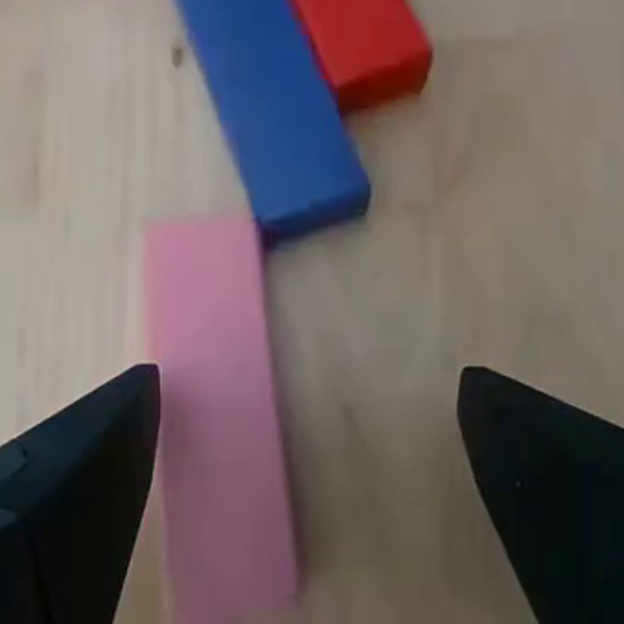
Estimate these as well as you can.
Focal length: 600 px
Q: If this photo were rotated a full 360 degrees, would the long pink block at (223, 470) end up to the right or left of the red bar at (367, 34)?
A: left
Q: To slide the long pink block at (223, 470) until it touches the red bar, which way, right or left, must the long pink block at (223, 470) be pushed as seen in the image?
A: right
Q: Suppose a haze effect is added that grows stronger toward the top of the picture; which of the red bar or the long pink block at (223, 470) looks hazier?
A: the red bar
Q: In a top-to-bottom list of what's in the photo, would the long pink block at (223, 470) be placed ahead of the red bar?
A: no
